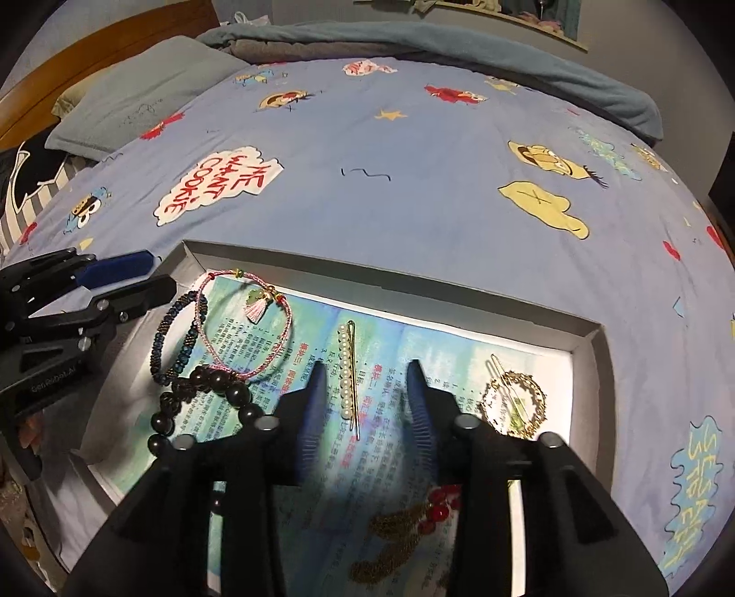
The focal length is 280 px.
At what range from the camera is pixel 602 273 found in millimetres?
178

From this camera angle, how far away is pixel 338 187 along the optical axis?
249 mm

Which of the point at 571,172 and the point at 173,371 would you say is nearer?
the point at 173,371

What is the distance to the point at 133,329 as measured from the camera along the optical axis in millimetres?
153

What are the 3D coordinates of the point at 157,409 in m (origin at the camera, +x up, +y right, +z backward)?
(-0.071, -0.135, -0.138)

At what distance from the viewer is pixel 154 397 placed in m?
0.143

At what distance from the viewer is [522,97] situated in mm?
478

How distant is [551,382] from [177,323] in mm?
252

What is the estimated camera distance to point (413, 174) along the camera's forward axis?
25.8cm

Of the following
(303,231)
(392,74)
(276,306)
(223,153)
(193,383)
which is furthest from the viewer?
(392,74)

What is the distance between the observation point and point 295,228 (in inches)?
8.67

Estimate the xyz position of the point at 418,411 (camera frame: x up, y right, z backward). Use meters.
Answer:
(-0.039, 0.019, -0.094)

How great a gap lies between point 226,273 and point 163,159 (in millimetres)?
357

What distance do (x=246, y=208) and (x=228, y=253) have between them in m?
0.086

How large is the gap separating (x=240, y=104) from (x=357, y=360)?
600mm

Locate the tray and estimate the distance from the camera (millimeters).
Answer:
(592, 358), 119 millimeters

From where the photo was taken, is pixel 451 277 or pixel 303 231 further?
pixel 303 231

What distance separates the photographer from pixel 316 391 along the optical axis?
0.100 meters
